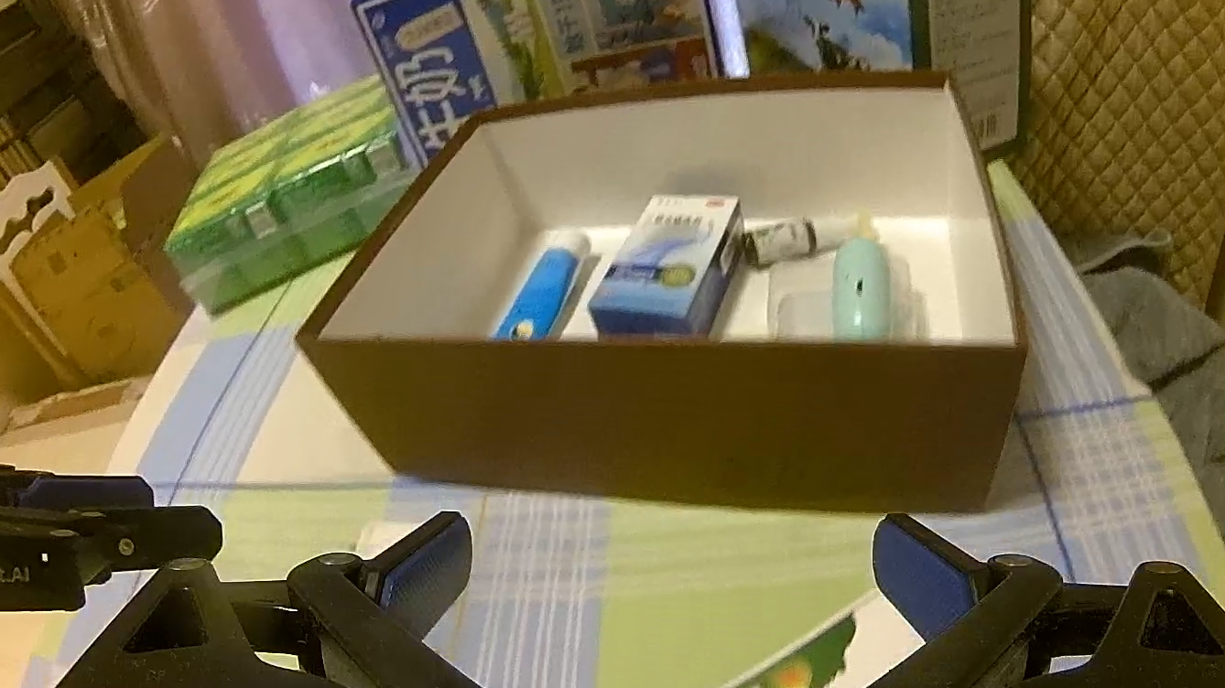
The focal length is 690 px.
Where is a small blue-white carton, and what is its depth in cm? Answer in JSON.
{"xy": [666, 280], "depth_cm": 41.0}
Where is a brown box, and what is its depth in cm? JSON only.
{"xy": [758, 420], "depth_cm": 28.0}
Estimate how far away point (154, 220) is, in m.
0.987
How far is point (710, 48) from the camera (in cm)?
49.6
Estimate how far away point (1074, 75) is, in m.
0.565
